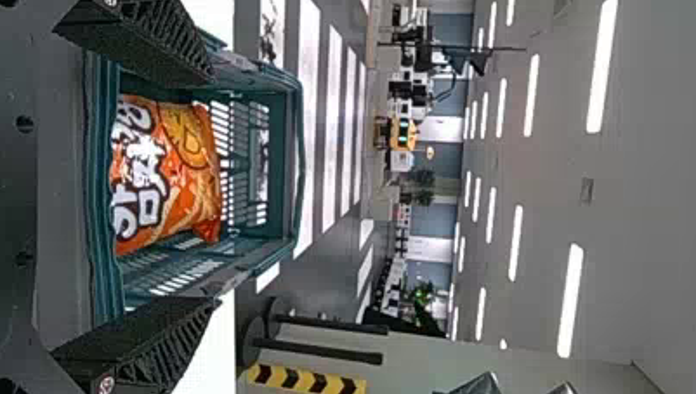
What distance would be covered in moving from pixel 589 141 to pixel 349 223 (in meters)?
3.287

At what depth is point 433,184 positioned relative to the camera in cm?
1213.1

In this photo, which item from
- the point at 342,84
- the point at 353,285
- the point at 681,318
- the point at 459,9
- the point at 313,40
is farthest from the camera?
the point at 459,9

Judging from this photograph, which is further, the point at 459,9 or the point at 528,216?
the point at 459,9

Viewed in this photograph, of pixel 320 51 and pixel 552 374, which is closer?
pixel 552 374

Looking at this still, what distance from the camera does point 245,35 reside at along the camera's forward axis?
214.7 cm

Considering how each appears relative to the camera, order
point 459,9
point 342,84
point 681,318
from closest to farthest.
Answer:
point 681,318
point 342,84
point 459,9

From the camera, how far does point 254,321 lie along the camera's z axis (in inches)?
98.49

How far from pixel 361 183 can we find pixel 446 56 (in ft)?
8.293

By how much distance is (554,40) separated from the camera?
4.991m

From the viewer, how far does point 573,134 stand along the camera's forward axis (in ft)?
13.699

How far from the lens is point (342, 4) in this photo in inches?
169.15

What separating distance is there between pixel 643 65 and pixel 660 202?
1.140m

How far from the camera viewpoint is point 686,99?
240.1 cm

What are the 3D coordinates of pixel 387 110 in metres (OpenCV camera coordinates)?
(0.941, -2.048, 8.828)

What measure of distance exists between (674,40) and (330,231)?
140.32 inches

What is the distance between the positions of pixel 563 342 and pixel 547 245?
1.226 meters

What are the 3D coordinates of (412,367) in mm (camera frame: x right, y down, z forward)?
(451, 1195, 2644)

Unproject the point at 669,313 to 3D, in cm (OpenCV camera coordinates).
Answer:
(210.8, 76.5, 243.6)

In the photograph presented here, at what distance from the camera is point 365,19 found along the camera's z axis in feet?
18.837

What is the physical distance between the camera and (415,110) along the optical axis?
31.371 feet

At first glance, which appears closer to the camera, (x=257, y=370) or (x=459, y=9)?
(x=257, y=370)

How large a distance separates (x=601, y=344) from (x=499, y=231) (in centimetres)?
424.2
